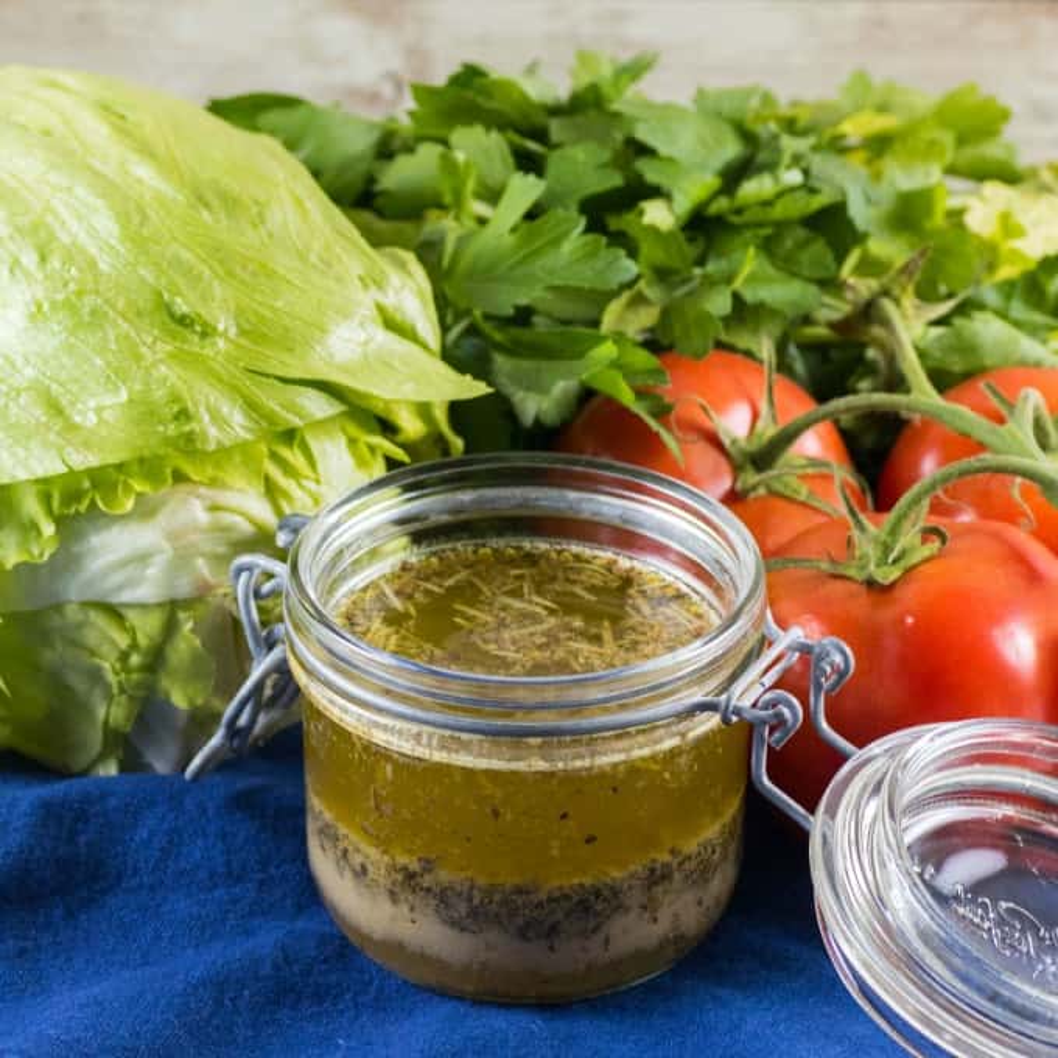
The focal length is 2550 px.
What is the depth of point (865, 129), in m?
0.685
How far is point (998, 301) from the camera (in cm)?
63.5
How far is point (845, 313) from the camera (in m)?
0.612
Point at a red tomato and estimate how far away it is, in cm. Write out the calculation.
Pixel: (704, 442)
Edges: (585, 405), (859, 498)
Size in pixels = √((859 - 585)² + (498 - 405)²) = 289 px
Actual size ≈ 6.4 cm
Distance from the camera = focal length · actual size / size in pixels = 2550 · 6.4 / 289 = 56.5 cm
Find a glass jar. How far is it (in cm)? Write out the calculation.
Pixel: (523, 760)
Edges: (518, 456), (528, 998)
Size in pixels = √((528 - 518)² + (998 - 456)²) = 542 px
Actual size ≈ 9.6 cm
Distance from the camera = focal length · actual size / size in pixels = 2550 · 9.6 / 542 = 45.2 cm
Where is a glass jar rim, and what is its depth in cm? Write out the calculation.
Pixel: (495, 686)
Edges: (290, 584), (761, 584)
Size in pixels = 761 - 290 = 471 px
Actual size ≈ 8.4 cm
Distance from the camera = focal length · actual size / size in pixels = 2550 · 8.4 / 471 = 45.5 cm
